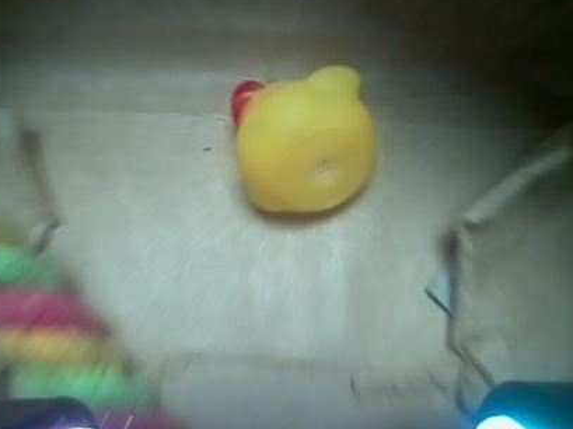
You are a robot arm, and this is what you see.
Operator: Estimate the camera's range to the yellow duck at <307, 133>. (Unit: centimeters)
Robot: 9.4
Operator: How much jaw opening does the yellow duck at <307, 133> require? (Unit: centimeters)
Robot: 3.0
